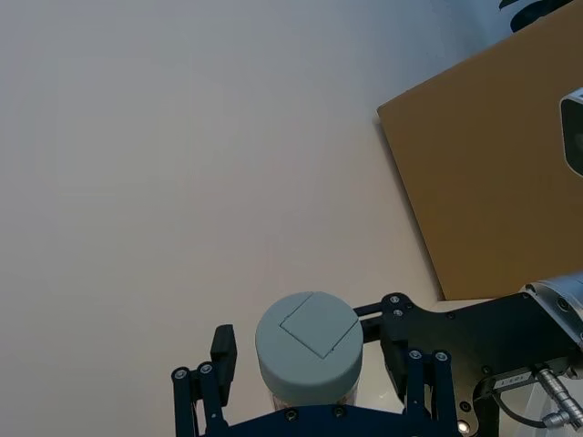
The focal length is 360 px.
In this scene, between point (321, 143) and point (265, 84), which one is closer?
point (265, 84)

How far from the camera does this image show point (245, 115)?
628mm

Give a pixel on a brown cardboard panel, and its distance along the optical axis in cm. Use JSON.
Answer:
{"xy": [492, 165], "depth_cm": 74.4}

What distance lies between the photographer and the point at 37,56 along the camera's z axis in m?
0.431

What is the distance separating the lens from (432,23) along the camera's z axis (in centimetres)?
132.7

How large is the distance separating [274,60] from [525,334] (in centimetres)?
64.5

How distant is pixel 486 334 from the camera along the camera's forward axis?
197 millimetres

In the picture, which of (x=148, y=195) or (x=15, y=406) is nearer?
(x=15, y=406)

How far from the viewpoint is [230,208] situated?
22.59 inches

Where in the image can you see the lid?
(308, 344)

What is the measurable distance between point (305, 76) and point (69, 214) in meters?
0.526

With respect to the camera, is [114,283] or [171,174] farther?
[171,174]

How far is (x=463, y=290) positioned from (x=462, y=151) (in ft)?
1.106

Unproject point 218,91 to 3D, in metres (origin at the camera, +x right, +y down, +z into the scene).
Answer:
(-0.125, -0.204, 0.598)

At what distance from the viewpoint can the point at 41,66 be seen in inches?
17.03

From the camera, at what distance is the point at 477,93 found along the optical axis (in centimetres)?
72.6

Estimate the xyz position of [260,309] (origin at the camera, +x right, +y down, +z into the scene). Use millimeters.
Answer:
(-51, 153, 567)

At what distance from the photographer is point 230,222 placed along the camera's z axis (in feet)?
1.864

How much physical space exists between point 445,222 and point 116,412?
0.744 meters
